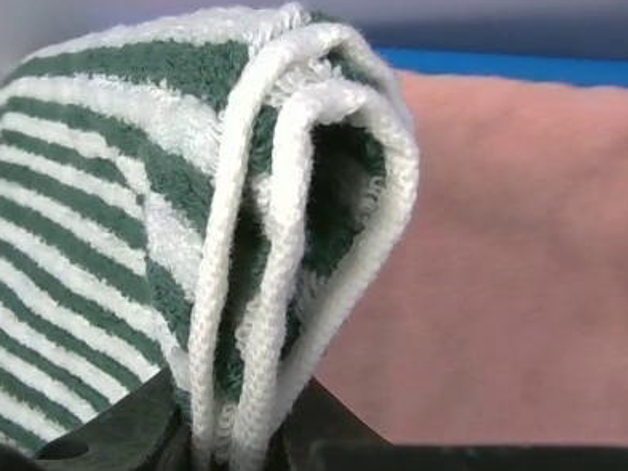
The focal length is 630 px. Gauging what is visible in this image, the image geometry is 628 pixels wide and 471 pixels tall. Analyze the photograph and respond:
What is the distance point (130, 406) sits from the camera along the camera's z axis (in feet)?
0.291

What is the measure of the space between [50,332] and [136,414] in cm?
11.2

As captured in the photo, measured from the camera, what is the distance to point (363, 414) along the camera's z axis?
0.960 feet

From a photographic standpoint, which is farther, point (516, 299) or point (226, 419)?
point (516, 299)

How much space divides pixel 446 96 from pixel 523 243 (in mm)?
75

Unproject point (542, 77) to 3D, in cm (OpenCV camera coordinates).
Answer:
(10.5, -7.3, 29.9)

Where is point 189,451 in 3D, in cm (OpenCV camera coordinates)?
(-1.5, 2.5, 7.1)

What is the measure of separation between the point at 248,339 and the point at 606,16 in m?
0.274

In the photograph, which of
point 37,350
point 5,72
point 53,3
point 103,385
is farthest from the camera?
point 5,72

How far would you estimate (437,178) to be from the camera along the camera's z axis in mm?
293

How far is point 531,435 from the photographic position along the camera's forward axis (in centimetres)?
28.6

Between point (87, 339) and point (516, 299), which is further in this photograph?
point (516, 299)

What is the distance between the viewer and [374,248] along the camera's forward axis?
0.089 m

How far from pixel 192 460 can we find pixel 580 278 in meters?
0.256

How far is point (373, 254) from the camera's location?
89 mm

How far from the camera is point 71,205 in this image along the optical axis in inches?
7.00

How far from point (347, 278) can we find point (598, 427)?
0.240 meters

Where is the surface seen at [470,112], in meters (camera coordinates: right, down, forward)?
(0.069, -0.054, 0.285)

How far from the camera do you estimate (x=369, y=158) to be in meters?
0.090

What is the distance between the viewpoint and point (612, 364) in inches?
11.11

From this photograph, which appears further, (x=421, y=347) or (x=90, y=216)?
(x=421, y=347)

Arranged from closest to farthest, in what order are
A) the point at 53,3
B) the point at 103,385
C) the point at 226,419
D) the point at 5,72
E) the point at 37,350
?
the point at 226,419
the point at 103,385
the point at 37,350
the point at 53,3
the point at 5,72
